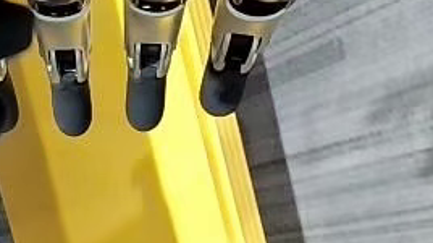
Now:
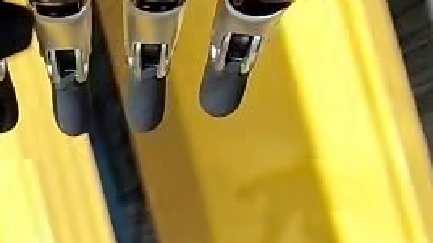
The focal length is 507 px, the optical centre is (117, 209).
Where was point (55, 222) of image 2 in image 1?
out of view
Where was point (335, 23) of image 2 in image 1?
hidden
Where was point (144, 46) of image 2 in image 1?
on the gripper
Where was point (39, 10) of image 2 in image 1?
on the gripper
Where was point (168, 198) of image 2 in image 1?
[15, 177]
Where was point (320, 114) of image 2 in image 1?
hidden
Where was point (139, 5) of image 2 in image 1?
on the gripper
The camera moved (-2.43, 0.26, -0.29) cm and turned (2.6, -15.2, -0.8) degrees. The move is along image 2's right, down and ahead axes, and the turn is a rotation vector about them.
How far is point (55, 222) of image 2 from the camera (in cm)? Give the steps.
In image 1: out of view, so can't triangulate
Depth ≈ 22.5 cm
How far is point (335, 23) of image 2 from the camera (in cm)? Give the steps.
In image 1: hidden, so can't triangulate
Depth ≈ 40.5 cm
